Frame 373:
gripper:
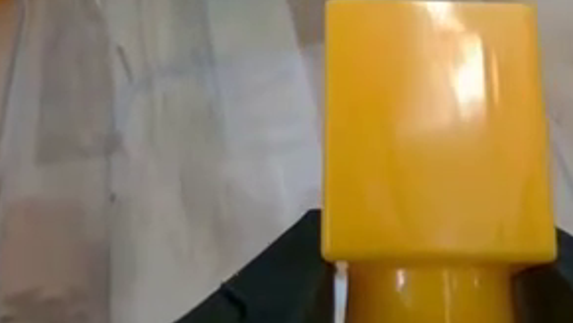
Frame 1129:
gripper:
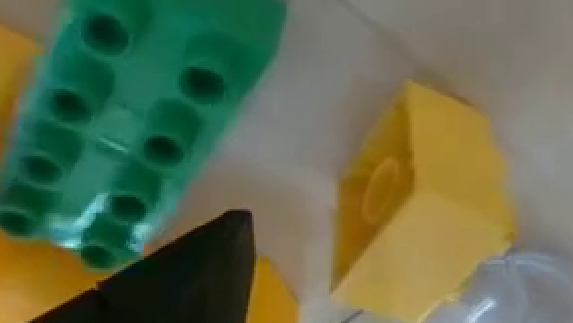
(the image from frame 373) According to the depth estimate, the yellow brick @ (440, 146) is 9 cm from the camera.
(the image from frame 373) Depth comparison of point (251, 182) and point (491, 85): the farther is point (251, 182).
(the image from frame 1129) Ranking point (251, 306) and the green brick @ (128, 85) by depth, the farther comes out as point (251, 306).
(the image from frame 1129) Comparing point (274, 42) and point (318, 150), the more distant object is point (318, 150).
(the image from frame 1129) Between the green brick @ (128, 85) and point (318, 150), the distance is 5 cm.
